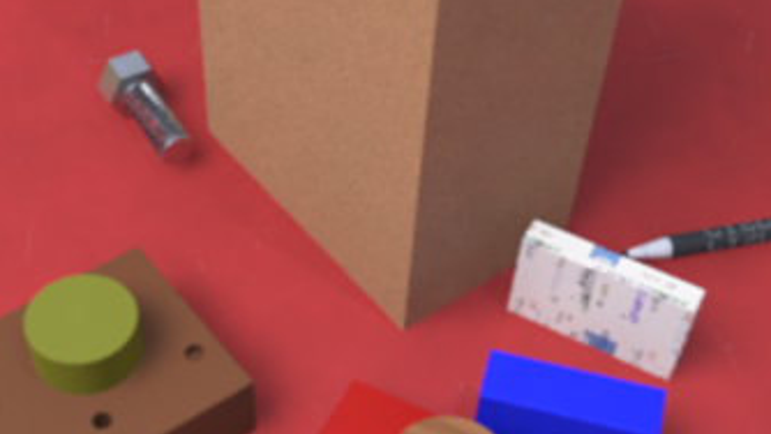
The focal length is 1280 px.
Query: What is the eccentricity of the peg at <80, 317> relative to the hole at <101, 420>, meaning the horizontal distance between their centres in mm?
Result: Around 32 mm
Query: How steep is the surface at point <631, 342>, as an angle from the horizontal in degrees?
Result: Around 90°
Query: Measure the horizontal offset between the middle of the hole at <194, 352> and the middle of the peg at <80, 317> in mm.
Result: Around 40 mm
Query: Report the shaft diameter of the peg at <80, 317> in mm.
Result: Around 40 mm
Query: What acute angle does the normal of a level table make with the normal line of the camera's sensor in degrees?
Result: Around 42°
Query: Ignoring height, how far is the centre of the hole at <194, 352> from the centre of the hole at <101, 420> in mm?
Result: Around 43 mm
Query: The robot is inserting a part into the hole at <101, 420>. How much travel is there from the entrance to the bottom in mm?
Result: Around 9 mm
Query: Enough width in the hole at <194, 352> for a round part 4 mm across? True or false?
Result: True
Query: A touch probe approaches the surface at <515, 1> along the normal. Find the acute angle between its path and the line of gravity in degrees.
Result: Around 90°
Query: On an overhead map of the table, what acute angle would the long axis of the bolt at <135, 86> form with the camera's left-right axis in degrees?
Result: Around 59°
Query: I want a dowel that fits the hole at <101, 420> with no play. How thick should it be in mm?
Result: Around 8 mm
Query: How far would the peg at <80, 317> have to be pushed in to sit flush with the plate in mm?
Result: Around 19 mm
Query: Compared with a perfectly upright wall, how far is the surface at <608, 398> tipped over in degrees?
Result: Around 90°
